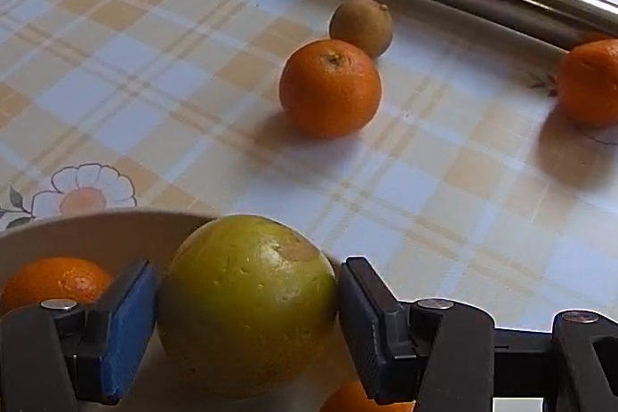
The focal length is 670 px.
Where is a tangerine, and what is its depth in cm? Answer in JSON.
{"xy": [329, 90], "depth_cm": 23.6}
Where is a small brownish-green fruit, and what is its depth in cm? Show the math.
Location: (360, 28)
Edge pixels: (335, 9), (392, 39)
Apparent size = √((392 - 335)² + (39 - 9)²) = 64 px
True size ≈ 2.6 cm
Depth = focal length · true size / apparent size = 670 · 2.6 / 64 = 27.2 cm
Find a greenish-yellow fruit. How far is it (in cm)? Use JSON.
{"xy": [247, 303], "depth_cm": 12.7}
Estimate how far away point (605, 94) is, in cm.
22.5
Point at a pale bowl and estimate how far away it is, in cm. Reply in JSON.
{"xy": [65, 237], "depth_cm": 19.6}
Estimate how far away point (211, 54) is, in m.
0.293
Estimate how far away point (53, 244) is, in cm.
19.5
